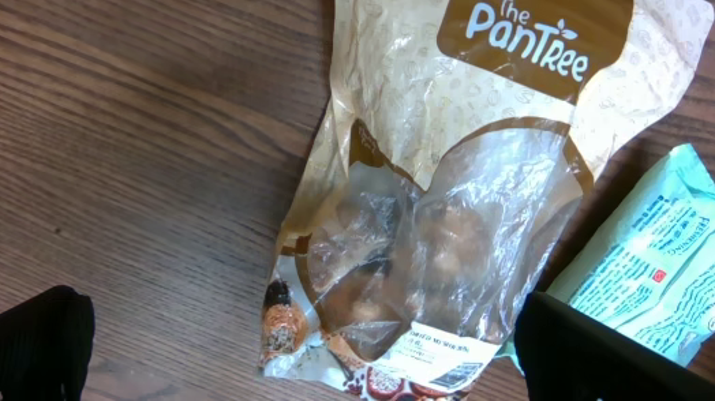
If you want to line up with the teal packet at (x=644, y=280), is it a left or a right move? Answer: right
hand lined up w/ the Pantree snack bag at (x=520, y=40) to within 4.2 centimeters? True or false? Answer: false
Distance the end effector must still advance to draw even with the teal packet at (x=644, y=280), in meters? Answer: 0.074 meters
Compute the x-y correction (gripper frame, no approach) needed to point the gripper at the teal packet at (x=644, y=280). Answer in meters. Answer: 0.149 meters to the right, 0.057 meters down
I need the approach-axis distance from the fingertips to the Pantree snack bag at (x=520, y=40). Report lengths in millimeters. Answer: 89 millimeters
